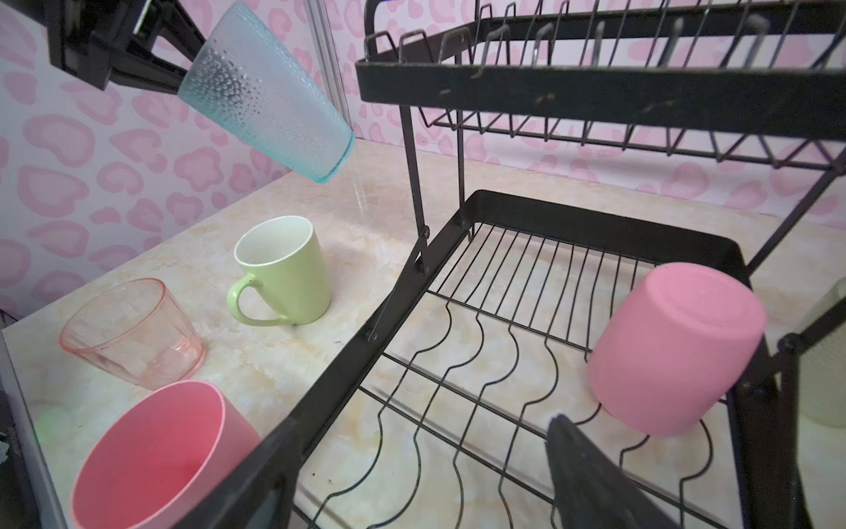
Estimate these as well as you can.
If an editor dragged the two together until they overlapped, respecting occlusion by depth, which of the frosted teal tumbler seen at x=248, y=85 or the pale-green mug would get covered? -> the pale-green mug
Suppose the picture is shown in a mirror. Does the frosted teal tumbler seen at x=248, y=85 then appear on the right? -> yes
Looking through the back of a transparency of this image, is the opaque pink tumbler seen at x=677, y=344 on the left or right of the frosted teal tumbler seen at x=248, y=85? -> left
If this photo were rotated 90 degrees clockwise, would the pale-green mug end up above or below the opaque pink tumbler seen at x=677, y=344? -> above
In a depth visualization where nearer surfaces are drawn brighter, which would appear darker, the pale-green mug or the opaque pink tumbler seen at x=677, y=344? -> the pale-green mug
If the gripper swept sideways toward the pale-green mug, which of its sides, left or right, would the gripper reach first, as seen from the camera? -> right
